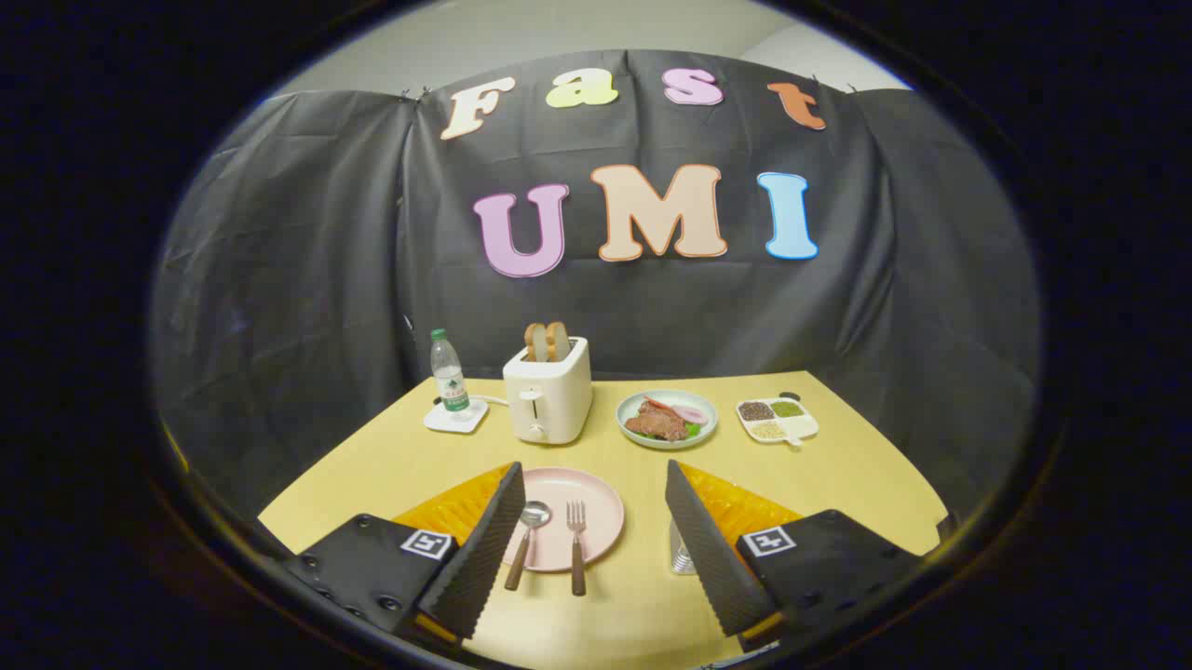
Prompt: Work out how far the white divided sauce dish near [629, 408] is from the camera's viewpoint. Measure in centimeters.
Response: It's 63.4 cm away.

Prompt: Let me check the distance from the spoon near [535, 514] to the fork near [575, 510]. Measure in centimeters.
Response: It comes to 5.6 cm.

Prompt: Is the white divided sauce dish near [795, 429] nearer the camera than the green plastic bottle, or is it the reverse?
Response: I'd say the white divided sauce dish.

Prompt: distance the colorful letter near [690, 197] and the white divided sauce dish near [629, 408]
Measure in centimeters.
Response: Around 65.9 cm, point to point.

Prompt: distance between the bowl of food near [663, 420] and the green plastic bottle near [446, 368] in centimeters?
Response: About 44.6 cm.

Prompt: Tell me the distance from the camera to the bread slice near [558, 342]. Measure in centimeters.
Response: About 57.9 cm from the camera.

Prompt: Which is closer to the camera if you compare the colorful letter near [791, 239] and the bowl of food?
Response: It's the bowl of food.

